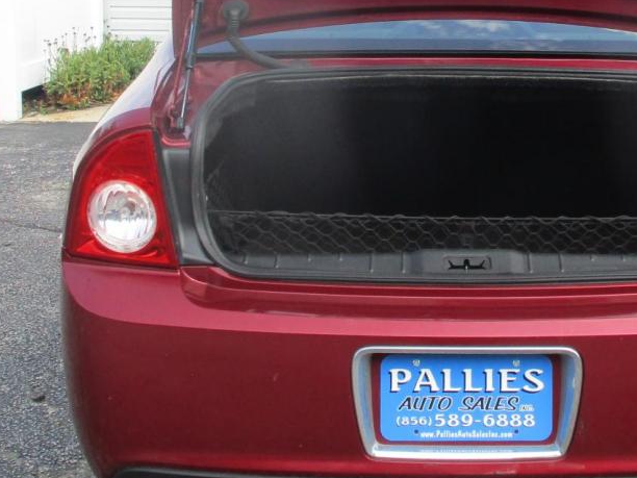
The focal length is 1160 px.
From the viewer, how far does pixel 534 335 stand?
2.14 metres

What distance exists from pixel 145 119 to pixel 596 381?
3.33 ft

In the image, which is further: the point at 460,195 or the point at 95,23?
the point at 95,23

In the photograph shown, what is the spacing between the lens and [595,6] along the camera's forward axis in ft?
8.67

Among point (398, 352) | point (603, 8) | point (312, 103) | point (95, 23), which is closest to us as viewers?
point (398, 352)

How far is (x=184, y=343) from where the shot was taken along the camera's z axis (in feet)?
7.29

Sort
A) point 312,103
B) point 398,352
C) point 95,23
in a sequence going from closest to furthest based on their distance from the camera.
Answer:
point 398,352
point 312,103
point 95,23

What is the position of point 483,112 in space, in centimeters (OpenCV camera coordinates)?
(48, -37, 335)

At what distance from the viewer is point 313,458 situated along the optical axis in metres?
2.24

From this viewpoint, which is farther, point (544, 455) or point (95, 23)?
point (95, 23)

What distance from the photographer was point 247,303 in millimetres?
2236

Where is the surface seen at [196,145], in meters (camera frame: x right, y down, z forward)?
(-0.24, -0.18, 2.31)

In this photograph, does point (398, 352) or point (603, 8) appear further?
point (603, 8)

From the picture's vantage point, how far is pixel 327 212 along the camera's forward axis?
3.35 meters

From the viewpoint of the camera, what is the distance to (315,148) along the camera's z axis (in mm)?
3373

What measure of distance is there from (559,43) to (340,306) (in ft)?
2.60

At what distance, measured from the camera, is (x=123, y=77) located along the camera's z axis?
30.9 feet

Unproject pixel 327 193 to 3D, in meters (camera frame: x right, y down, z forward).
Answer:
(0.03, -0.13, 3.42)

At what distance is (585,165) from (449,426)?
1.44 meters

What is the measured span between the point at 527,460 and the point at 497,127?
4.67 feet

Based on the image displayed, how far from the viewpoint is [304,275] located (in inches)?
88.3

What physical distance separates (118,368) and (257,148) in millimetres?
1062

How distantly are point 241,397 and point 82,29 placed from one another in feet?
28.0
